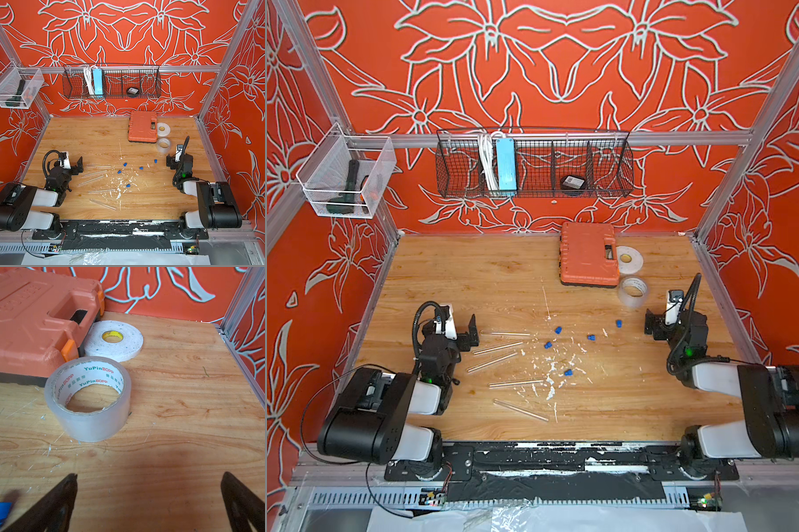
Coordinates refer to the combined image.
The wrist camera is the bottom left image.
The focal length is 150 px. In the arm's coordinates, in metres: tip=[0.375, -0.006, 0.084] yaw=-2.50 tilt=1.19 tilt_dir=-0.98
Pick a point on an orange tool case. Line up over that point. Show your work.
Orange tool case: at (11, 320)
Spot straight below the gripper: (140, 501)
Error right in the image ≈ -0.200 m
Error up in the image ≈ 0.188 m
Image right, in the arm's axes = (cos(yaw), sin(yaw)) = (cos(-2.50), sin(-2.50)) = (-0.801, -0.598)
Image up, in the arm's axes = (-sin(yaw), cos(yaw)) = (0.598, -0.801)
Move = error right · image right + error up · image up = -0.200 · (-0.801, -0.598) + 0.188 · (0.598, -0.801) = (0.273, -0.031) m
Target = tip + move = (0.375, -0.006) + (0.273, -0.031) = (0.648, -0.037) m
Length of the move = √(0.273² + (-0.031)²) = 0.275 m
Lined up already (within 0.02 m)? 0.275 ≥ 0.02, so no
